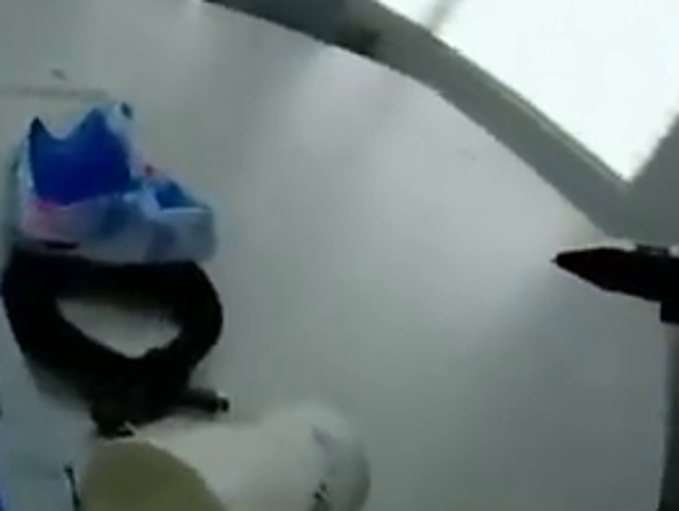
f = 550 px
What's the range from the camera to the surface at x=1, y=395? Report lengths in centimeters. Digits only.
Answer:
16.2
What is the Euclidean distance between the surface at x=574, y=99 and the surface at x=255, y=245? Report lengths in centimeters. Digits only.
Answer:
216.7
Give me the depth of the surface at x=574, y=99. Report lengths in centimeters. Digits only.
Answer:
213.3
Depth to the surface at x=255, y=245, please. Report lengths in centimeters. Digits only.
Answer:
36.1
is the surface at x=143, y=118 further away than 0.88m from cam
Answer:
no
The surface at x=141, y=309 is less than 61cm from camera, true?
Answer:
yes
